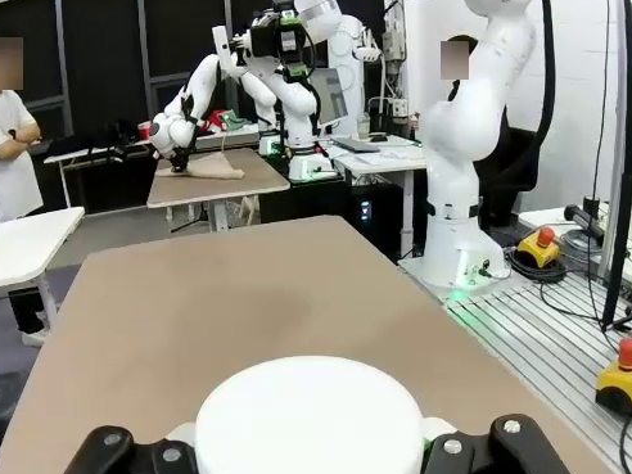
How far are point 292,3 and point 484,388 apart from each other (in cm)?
58.8

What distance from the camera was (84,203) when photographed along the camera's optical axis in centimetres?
468.6

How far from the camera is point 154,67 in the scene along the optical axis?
4667 millimetres

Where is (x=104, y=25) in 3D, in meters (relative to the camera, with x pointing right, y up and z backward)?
(-2.281, 2.336, -4.347)

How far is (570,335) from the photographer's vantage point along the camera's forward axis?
780 millimetres

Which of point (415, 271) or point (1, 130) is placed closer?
point (415, 271)

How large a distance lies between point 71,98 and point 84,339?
4849 millimetres

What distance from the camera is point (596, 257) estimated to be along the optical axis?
98.3cm

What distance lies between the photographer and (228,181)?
2073 mm

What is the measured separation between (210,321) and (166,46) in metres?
4.784

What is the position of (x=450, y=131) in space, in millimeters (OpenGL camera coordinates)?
(256, 203, -852)

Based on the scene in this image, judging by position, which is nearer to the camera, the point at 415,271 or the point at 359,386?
the point at 359,386

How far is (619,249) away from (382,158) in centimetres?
162.7

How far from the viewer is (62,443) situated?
40.9 centimetres

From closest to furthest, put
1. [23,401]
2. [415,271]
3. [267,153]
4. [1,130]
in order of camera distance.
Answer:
[23,401] → [415,271] → [1,130] → [267,153]

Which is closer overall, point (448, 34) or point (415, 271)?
point (415, 271)

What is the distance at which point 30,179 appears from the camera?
2161 mm

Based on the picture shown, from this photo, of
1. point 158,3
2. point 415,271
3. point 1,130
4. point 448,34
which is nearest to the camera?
point 415,271

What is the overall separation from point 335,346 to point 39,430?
1.246ft

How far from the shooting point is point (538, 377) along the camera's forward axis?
682 millimetres

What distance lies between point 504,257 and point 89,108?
4.869 m

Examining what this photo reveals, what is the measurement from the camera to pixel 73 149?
4106mm

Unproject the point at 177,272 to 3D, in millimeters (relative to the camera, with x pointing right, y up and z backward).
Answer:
(-257, -66, -839)
